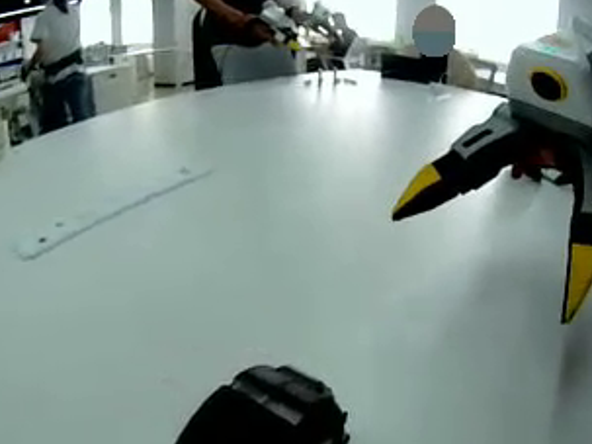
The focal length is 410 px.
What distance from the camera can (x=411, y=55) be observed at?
1692 millimetres

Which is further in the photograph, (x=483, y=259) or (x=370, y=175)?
(x=370, y=175)

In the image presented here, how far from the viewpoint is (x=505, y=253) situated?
415mm

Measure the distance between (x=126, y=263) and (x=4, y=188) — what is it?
418 mm

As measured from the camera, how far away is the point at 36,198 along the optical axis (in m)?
0.538

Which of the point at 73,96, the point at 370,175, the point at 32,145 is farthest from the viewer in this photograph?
the point at 73,96

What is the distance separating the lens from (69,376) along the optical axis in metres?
0.248

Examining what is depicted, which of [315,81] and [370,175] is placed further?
[315,81]

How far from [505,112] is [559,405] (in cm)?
21.8

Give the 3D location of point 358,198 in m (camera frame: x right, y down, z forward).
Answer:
(0.079, -0.031, 0.522)

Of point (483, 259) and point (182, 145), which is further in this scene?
point (182, 145)

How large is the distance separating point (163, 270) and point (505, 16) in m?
5.580

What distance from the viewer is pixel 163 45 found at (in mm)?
5763

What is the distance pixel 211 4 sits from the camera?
131.9cm

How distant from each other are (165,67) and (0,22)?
288.8 cm

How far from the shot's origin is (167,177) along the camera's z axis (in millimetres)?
585

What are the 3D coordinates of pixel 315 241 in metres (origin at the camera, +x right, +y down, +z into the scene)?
(0.020, 0.020, 0.418)

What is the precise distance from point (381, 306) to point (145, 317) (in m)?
0.192

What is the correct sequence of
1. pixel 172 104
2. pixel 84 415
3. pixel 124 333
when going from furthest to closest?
pixel 172 104, pixel 124 333, pixel 84 415

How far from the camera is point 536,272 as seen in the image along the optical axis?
38.1 cm

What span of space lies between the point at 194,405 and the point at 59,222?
34.8cm

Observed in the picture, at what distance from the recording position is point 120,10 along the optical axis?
18.910 ft

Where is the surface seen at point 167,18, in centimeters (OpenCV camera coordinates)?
(-194.0, -320.4, 561.4)
